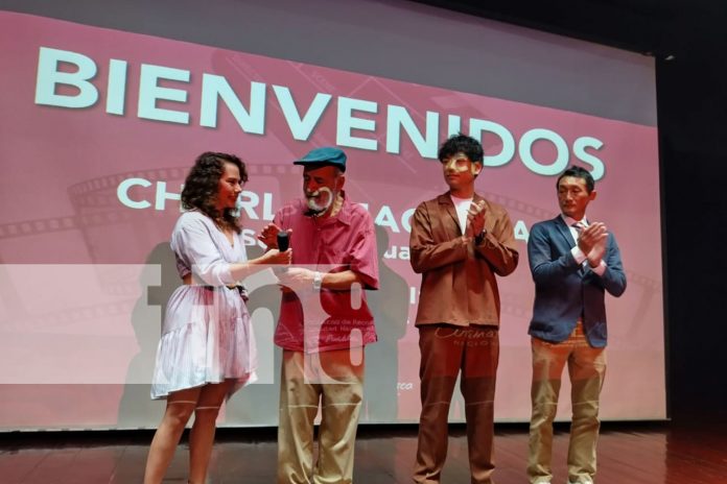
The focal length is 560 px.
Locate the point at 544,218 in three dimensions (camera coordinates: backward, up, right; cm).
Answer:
(-407, 17, 131)

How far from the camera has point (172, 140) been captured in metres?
3.32

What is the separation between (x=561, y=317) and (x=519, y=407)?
5.25 feet

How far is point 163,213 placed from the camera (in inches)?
129

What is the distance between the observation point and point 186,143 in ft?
11.0

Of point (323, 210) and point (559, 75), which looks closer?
point (323, 210)

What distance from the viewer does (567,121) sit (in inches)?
166

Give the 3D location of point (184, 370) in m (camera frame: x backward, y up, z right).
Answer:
(-1.89, -0.43, -0.60)

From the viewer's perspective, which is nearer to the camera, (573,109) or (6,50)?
(6,50)

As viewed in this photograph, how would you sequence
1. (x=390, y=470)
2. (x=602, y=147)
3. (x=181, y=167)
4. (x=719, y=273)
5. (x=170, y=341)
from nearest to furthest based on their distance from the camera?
1. (x=170, y=341)
2. (x=390, y=470)
3. (x=181, y=167)
4. (x=602, y=147)
5. (x=719, y=273)

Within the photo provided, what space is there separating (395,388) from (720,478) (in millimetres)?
1769

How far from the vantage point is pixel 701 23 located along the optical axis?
475 centimetres

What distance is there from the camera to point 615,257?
264 cm

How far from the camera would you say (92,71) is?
126 inches

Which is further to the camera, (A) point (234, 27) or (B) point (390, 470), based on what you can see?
(A) point (234, 27)

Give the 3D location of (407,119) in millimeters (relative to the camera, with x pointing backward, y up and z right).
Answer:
(-3807, 830, 300)

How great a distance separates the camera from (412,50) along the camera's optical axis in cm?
392

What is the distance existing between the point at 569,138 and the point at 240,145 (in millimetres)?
2415

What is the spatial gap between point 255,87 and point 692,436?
3715 millimetres

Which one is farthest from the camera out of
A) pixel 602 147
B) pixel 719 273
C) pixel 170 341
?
pixel 719 273

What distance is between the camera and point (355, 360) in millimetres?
2080

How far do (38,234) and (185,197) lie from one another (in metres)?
1.51

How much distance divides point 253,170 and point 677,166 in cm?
422
